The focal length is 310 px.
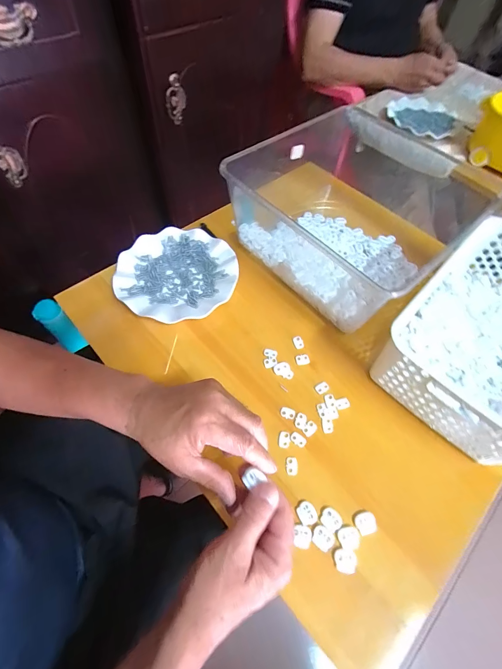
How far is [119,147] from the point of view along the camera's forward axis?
668 mm

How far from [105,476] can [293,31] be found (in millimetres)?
1228

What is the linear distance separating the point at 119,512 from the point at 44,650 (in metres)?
0.13

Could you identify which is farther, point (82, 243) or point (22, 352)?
point (82, 243)

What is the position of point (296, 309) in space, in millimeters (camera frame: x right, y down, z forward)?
(72, -39, 484)

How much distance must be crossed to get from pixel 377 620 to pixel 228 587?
18.4cm

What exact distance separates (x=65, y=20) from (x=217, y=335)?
583 mm

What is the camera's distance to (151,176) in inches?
29.87

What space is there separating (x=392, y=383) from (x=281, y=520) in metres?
0.22

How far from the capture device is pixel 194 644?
222 millimetres

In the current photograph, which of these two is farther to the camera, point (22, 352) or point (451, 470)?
point (451, 470)

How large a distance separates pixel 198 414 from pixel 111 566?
11.18 inches

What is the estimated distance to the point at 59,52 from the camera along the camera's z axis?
0.50m

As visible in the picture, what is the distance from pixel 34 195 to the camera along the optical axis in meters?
0.62

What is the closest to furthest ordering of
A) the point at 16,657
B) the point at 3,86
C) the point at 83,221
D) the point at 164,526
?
1. the point at 16,657
2. the point at 164,526
3. the point at 3,86
4. the point at 83,221

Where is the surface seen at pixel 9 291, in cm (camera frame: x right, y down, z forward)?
(-55.6, -9.8, 70.5)

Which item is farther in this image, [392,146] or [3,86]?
[392,146]

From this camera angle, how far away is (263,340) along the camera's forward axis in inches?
17.73

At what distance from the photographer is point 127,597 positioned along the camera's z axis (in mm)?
364

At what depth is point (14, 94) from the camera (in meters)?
0.51

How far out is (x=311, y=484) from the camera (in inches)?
14.05

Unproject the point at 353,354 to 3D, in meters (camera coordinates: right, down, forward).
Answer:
(0.151, 0.029, 0.450)

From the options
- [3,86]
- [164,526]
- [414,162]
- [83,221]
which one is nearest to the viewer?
[164,526]
